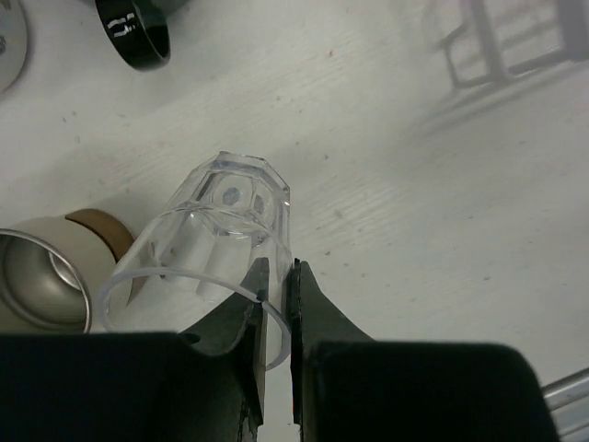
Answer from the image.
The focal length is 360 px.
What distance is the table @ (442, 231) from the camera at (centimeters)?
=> About 26.1 cm
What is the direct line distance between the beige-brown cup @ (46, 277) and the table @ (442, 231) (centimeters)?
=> About 27.8 cm
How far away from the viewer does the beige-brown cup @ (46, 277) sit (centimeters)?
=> About 24.1 cm
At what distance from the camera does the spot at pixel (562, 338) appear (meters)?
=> About 0.286 m
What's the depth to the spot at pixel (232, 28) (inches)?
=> About 8.8 in
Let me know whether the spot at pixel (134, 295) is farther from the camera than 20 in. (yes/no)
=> No
